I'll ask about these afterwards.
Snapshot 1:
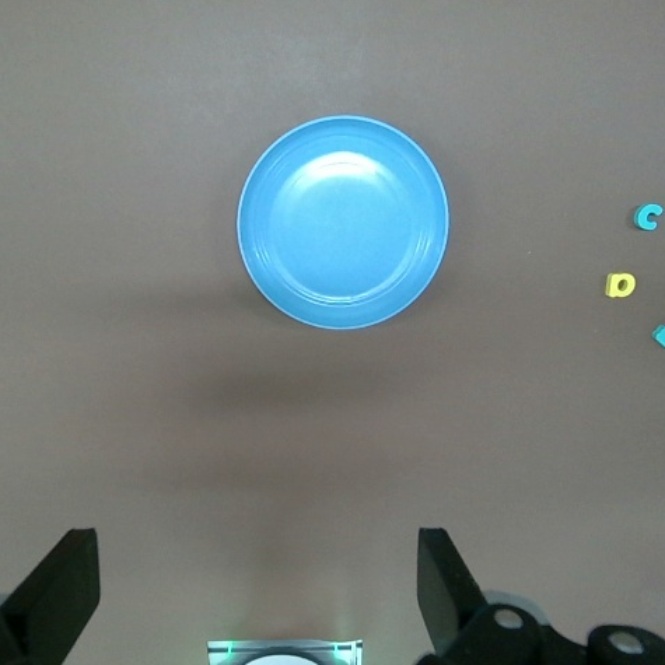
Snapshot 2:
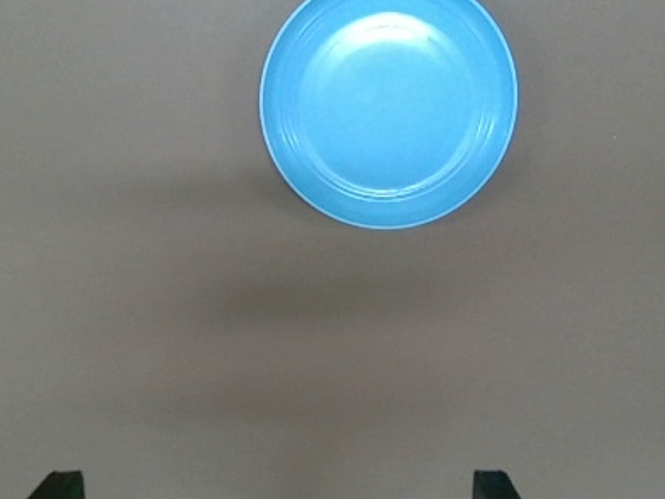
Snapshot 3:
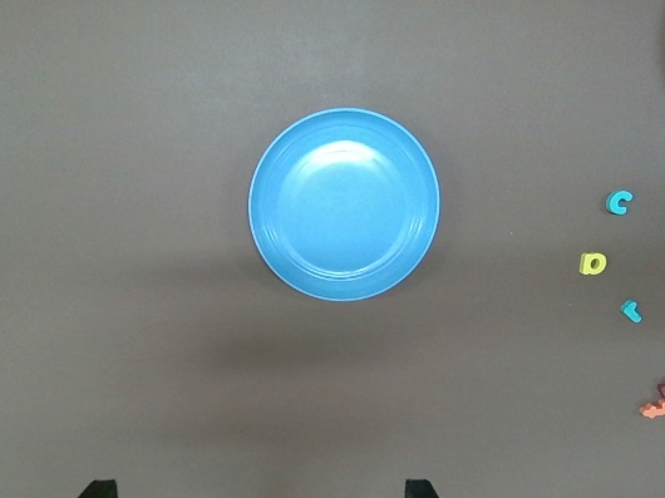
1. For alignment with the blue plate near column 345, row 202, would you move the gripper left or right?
Right
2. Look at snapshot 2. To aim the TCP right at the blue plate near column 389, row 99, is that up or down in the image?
Up
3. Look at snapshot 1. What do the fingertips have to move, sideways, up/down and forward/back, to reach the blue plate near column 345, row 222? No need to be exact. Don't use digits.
Fifty-nine millimetres right, one hundred thirty-nine millimetres up, three hundred seventy-three millimetres forward
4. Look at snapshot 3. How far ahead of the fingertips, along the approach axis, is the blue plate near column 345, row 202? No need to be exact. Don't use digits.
Three hundred sixty-eight millimetres
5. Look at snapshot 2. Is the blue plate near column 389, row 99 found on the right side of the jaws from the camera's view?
Yes
